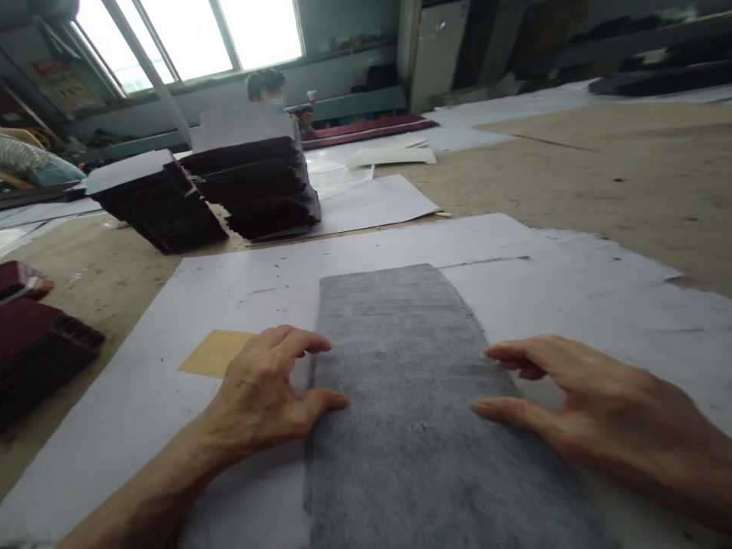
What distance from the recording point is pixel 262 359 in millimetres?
162

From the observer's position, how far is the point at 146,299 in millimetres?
329

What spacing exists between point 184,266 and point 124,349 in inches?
8.52

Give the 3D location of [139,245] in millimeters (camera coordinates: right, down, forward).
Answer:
(-527, -92, 466)

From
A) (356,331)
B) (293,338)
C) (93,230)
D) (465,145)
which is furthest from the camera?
(465,145)

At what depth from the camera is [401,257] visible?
1.285 feet

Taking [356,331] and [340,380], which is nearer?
[340,380]

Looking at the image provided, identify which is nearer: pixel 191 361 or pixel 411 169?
pixel 191 361

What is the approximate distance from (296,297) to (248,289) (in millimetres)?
86

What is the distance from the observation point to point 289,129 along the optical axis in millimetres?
347

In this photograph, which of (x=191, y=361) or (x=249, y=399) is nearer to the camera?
(x=249, y=399)

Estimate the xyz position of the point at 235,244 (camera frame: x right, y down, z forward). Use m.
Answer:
(-0.272, -0.083, 0.467)

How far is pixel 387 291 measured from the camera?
325 millimetres

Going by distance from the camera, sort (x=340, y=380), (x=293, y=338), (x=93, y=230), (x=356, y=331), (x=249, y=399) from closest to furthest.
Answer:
(x=249, y=399)
(x=293, y=338)
(x=340, y=380)
(x=356, y=331)
(x=93, y=230)

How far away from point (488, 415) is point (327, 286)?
0.226 m

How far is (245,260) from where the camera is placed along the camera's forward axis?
411 mm

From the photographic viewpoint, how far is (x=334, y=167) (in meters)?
0.772

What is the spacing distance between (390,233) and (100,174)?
0.517m

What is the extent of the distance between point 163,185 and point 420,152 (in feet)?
2.335

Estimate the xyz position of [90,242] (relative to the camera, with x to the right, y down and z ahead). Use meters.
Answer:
(-0.694, -0.107, 0.475)

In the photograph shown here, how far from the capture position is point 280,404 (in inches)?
6.05

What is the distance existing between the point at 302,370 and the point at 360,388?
0.199 ft

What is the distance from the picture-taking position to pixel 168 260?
16.54 inches
